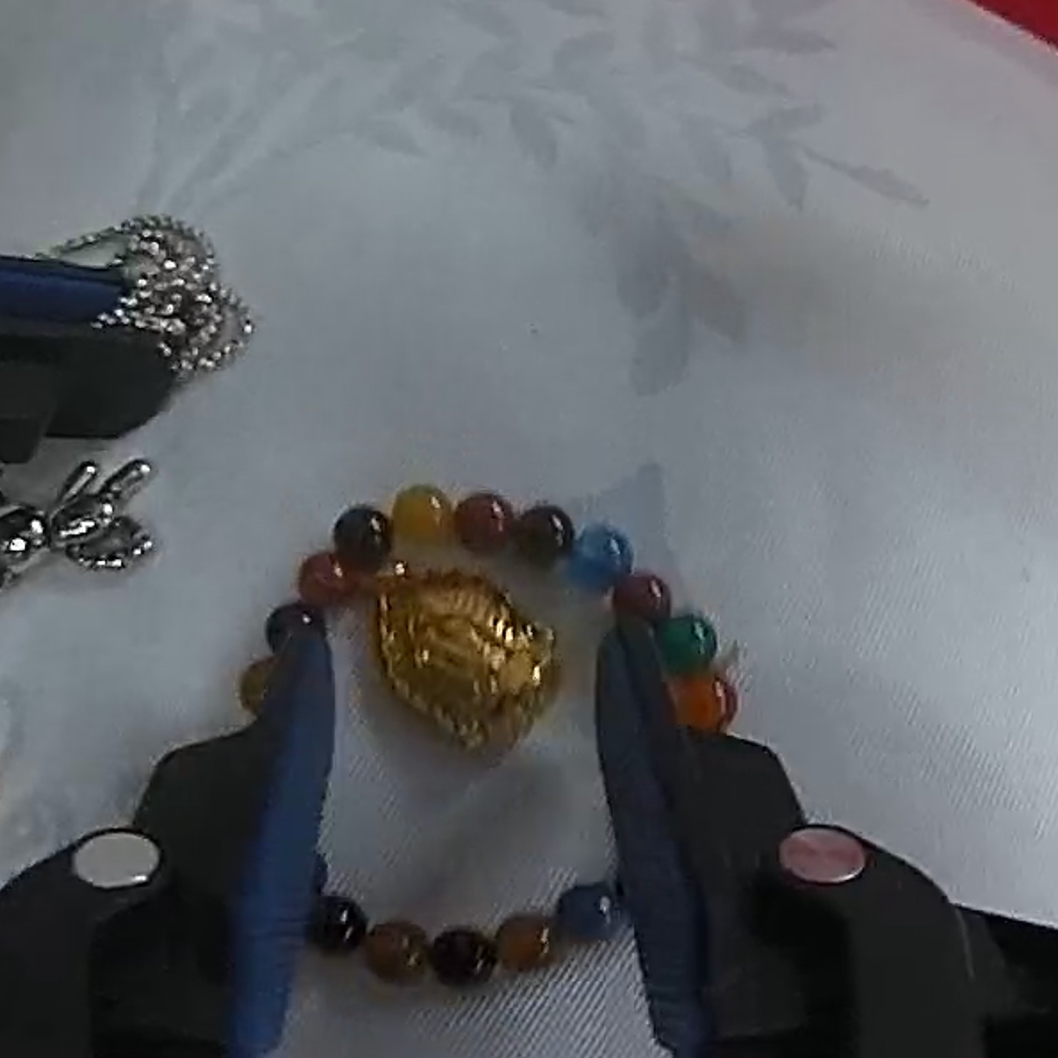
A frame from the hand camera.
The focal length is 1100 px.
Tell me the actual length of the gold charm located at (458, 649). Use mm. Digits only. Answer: 27
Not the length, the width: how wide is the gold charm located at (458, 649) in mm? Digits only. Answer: 19
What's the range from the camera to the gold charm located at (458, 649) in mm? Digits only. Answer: 130
